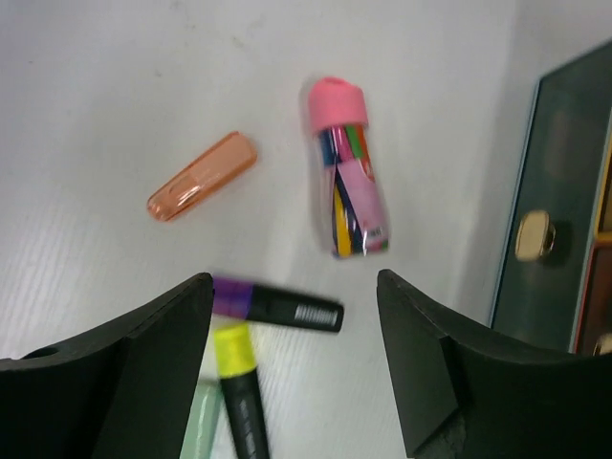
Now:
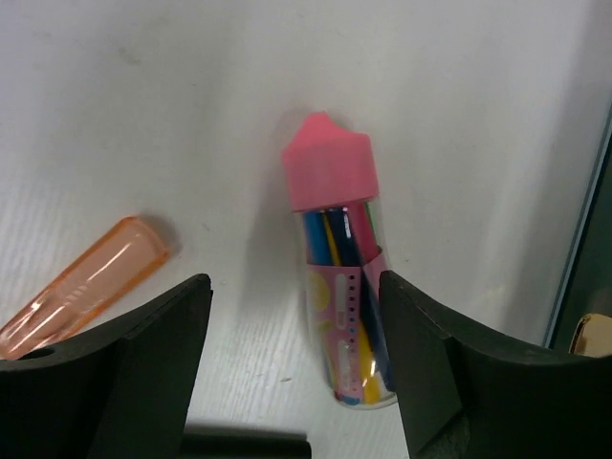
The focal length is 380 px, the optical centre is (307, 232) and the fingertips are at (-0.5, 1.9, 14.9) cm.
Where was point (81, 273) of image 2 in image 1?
[206, 162]
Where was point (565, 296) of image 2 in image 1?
[514, 216]
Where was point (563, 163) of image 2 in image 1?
[504, 131]
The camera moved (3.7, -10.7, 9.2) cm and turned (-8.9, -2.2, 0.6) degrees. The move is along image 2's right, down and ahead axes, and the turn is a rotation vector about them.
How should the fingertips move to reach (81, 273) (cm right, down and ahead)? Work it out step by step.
In image 1: (206, 162)
Lens distortion: small
Without the rotation = (206, 162) rotated by (8.9, 2.2, -0.6) degrees = (217, 101)
Parallax in y = 101 - 273 = -172 px
Pixels from centre = 101 - 232 = -131 px
Depth = (focal length * move down - pixels from centre * move ahead) / parallax = (380 * (-10.7) - (-131) * 9.2) / (-172) = (-4066 - (-1205.2)) / (-172) = -2860.8 / (-172) = 16.6 cm
Right of the camera = (x - centre x) * depth / focal length = (81 - 307) * 16.6 / 380 = -9.9 cm
Down from the camera = (y - centre y) * depth / focal length = (273 - 232) * 16.6 / 380 = 1.8 cm
From the fingertips = (right, down, depth) - fingertips = (-9.9, 1.8, 16.6) - (-0.5, 1.9, 14.9) = (-9.4, -0.1, 1.7) cm
Between the fingers? no
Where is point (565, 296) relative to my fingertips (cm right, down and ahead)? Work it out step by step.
In image 1: (514, 216)
Lens distortion: small
Without the rotation = (514, 216) rotated by (8.9, 2.2, -0.6) degrees = (537, 153)
Parallax in y = 153 - 296 = -143 px
Pixels from centre = 153 - 232 = -79 px
Depth = (focal length * move down - pixels from centre * move ahead) / parallax = (380 * (-10.7) - (-79) * 9.2) / (-143) = (-4066 - (-726.8)) / (-143) = -3339.2 / (-143) = 23.4 cm
Right of the camera ~ 16.1 cm
Down from the camera ~ 4.0 cm
From the fingertips = (right, down, depth) - fingertips = (16.1, 4.0, 23.4) - (-0.5, 1.9, 14.9) = (16.6, 2.1, 8.5) cm
Between the fingers? no
